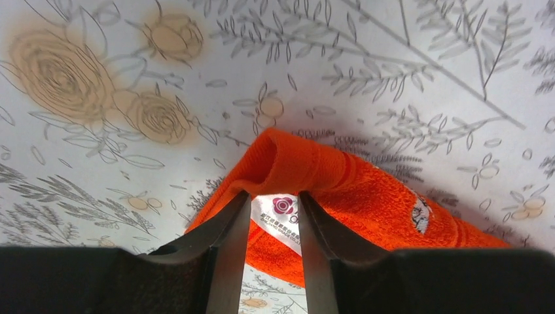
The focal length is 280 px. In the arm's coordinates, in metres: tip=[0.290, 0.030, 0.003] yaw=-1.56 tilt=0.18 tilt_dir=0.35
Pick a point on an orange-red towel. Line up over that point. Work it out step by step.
Orange-red towel: at (288, 165)
Spot straight below the gripper: (273, 196)
Error right in the picture ≈ 0.007 m
Error up in the picture ≈ 0.033 m
Picture right, in the arm's axes = (cos(yaw), sin(yaw)) = (cos(-1.56), sin(-1.56)) = (0.011, -1.000)
Picture up, in the arm's axes = (-sin(yaw), cos(yaw)) = (1.000, 0.011)
Move = error right × picture right + error up × picture up = 0.007 × (0.011, -1.000) + 0.033 × (1.000, 0.011) = (0.033, -0.007) m
New position = tip + move = (0.290, 0.030) + (0.033, -0.007) = (0.323, 0.023) m
Distance to move = √(0.033² + (-0.007)²) = 0.034 m
Lined up to begin with (within 0.02 m)? 0.034 ≥ 0.02, so no
